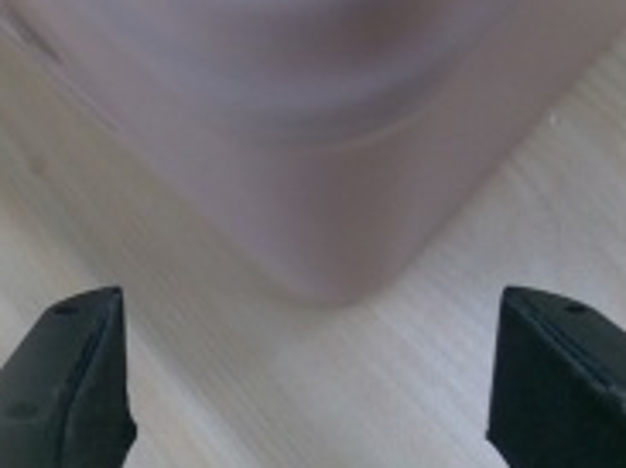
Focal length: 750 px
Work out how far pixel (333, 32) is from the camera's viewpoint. roughly 0.090 meters
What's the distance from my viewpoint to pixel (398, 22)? roughly 0.094 meters
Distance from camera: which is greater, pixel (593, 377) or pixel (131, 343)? pixel (131, 343)
